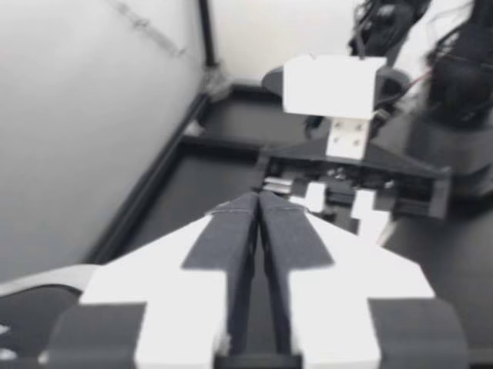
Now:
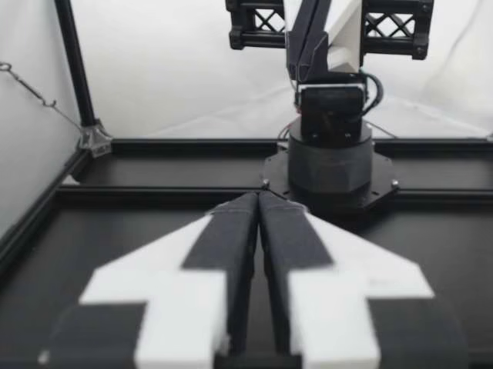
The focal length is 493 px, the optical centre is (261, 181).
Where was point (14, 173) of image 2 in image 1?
[143, 125]
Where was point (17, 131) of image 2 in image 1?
[147, 86]
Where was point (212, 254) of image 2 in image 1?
on the gripper
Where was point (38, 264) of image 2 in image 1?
[165, 216]
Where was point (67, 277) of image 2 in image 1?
hidden
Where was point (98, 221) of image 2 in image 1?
[217, 177]
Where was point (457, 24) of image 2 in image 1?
out of view
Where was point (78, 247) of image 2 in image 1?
[199, 203]
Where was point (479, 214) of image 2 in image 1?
out of view
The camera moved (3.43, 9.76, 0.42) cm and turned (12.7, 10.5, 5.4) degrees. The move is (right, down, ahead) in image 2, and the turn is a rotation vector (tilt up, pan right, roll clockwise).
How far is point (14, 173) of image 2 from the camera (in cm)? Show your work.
Match in image 1: (143, 125)
Lens distortion: small
Without the rotation = (143, 125) rotated by (-12.7, -10.5, -5.4) degrees = (41, 251)
Disparity in y = 251 − 173 = 78 px
Pixels from centre = 251 − 181 = 70 px
Depth = (focal length × move down − pixels from centre × move ahead) / disparity = (493 × 9.76 − 70 × 0.42) / 78 = (4811.68 − 29.4) / 78 = 4782.28 / 78 = 61.3 cm
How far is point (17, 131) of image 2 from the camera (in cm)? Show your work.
Match in image 1: (147, 86)
Lens distortion: small
Without the rotation = (147, 86) rotated by (-12.7, -10.5, -5.4) degrees = (45, 210)
Disparity in y = 210 − 131 = 79 px
Pixels from centre = 210 − 181 = 29 px
Depth = (focal length × move down − pixels from centre × move ahead) / disparity = (493 × 9.76 − 29 × 0.42) / 79 = (4811.68 − 12.18) / 79 = 4799.5 / 79 = 60.8 cm
